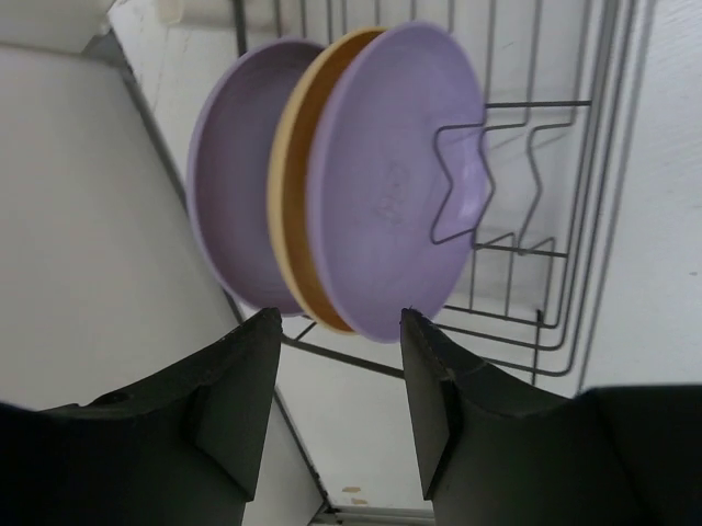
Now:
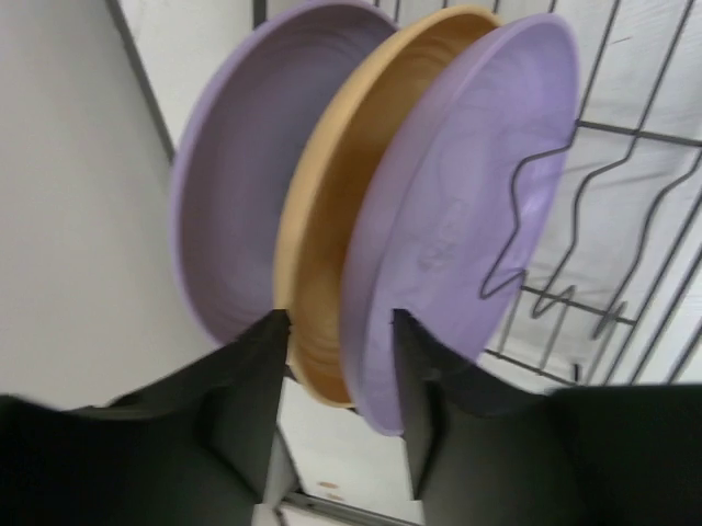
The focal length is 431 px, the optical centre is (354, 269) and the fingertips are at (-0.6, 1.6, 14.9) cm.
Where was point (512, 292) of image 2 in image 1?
[466, 251]
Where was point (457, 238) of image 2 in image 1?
[404, 195]
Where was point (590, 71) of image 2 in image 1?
[485, 69]
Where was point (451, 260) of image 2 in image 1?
[402, 213]
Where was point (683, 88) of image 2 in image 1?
[557, 72]
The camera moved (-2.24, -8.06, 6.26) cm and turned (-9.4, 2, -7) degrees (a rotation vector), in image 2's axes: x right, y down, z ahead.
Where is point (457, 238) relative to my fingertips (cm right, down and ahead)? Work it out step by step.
In image 1: (404, 195)
Lens distortion: small
Corrected for the turn = (404, 195) rotated by (9.4, -2, 7) degrees = (404, 126)
Disparity in y = 126 - 238 = -112 px
Pixels from centre = 126 - 269 = -143 px
Depth = (focal length × move down - pixels from centre × move ahead) / disparity = (431 × (-8.06) - (-143) × 6.26) / (-112) = (-3473.86 - (-895.18)) / (-112) = -2578.68 / (-112) = 23.0 cm
Right of the camera = (x - centre x) × depth / focal length = (457 - 354) × 23.0 / 431 = 5.5 cm
Down from the camera = (y - centre y) × depth / focal length = (238 - 269) × 23.0 / 431 = -1.7 cm
Offset = (right, down, depth) - fingertips = (5.5, -1.7, 23.0) - (-0.6, 1.6, 14.9) = (6.1, -3.3, 8.1) cm
Between the fingers? no
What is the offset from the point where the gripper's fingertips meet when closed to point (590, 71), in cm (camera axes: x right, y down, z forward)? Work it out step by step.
In image 1: (485, 69)
Lens distortion: small
Corrected for the turn = (485, 69) rotated by (9.4, -2, 7) degrees = (510, -3)
Disparity in x = 510 - 590 = -80 px
Pixels from centre = 510 - 354 = 156 px
Depth = (focal length × move right - pixels from centre × move ahead) / disparity = (431 × (-2.24) - 156 × 6.26) / (-80) = (-965.44 - 976.56) / (-80) = -1942 / (-80) = 24.3 cm
Right of the camera ≈ 13.6 cm
Down from the camera ≈ -11.3 cm
Offset = (right, down, depth) - fingertips = (13.6, -11.3, 24.3) - (-0.6, 1.6, 14.9) = (14.2, -12.9, 9.4) cm
Between the fingers? no
